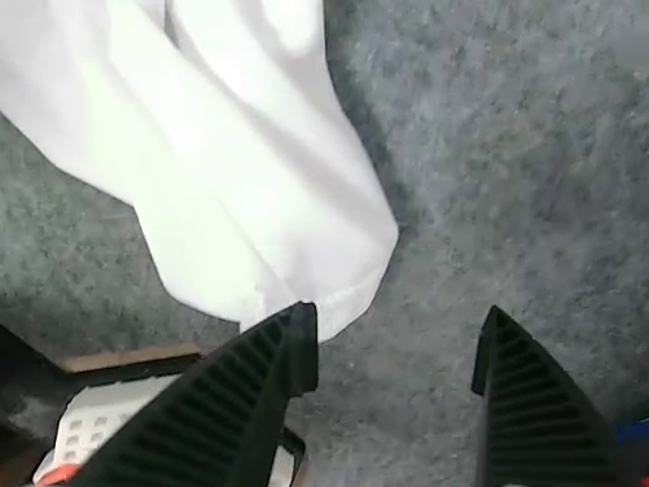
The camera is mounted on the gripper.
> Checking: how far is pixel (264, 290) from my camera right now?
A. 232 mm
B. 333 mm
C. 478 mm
A
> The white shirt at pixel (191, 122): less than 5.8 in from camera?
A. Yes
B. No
B
